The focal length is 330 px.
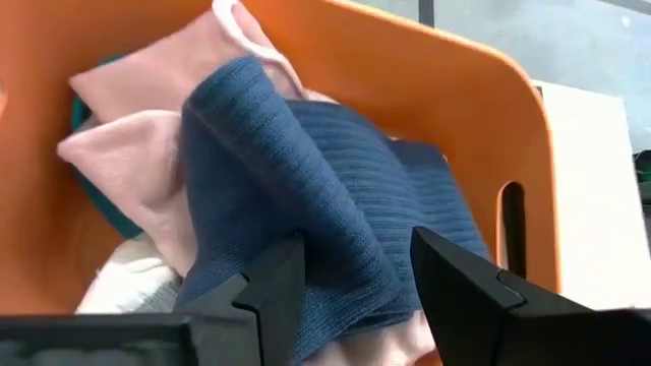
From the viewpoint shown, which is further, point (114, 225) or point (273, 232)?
point (114, 225)

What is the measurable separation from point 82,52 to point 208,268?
102mm

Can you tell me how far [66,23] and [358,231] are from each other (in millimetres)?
127

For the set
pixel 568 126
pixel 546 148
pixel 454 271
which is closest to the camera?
pixel 454 271

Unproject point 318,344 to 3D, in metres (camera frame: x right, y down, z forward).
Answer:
(-0.004, 0.047, 0.096)

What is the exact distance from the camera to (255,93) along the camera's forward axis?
9.4 centimetres

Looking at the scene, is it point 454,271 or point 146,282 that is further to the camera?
point 146,282

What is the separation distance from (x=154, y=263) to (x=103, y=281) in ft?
0.053

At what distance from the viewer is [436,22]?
4.546 ft

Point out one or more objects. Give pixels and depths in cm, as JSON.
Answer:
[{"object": "navy cloth", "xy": [346, 244], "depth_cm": 9.8}]

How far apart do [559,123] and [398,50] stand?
181mm

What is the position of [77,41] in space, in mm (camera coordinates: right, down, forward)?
(-96, -54, 124)

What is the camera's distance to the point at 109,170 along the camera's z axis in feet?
0.375

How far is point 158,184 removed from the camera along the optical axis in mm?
118

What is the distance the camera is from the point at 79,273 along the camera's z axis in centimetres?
14.2

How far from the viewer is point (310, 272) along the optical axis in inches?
4.01

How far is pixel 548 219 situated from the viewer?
134 millimetres

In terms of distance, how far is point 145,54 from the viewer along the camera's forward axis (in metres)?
0.122
